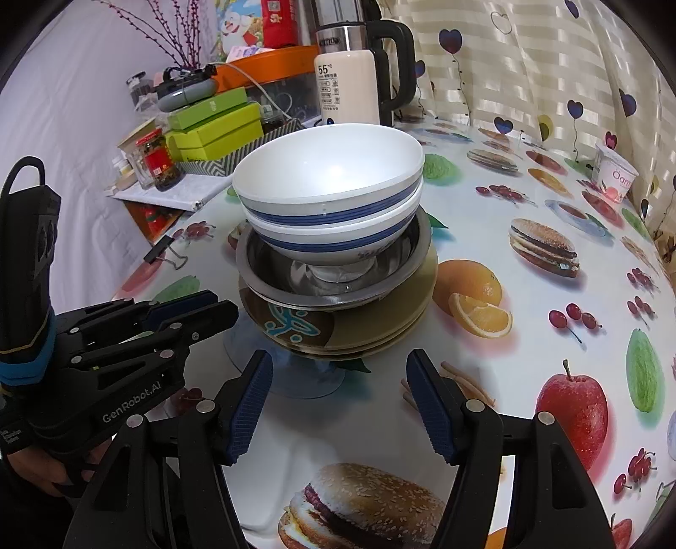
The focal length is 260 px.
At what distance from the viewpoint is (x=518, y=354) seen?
15.2cm

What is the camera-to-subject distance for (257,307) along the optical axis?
17.2 cm

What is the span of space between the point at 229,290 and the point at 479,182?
1.109ft

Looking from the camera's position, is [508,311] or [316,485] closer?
[316,485]

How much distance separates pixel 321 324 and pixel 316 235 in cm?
6.4

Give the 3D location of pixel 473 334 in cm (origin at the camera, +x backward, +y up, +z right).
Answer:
(-16.9, -3.5, 10.0)

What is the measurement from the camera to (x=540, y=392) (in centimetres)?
13.0

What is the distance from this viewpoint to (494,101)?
386 mm

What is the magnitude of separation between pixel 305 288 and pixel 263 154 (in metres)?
0.10

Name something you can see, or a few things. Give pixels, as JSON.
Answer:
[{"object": "yogurt cup", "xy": [615, 173]}]

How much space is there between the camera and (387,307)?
160mm

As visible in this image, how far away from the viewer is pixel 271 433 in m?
0.14

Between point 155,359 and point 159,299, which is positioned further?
point 159,299

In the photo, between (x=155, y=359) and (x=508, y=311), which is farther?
(x=508, y=311)

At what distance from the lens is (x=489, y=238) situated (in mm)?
228

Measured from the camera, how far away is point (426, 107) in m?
0.50

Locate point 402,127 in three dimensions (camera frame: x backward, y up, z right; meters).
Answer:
(-0.467, 0.340, 0.138)

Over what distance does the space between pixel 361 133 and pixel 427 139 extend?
0.33 metres
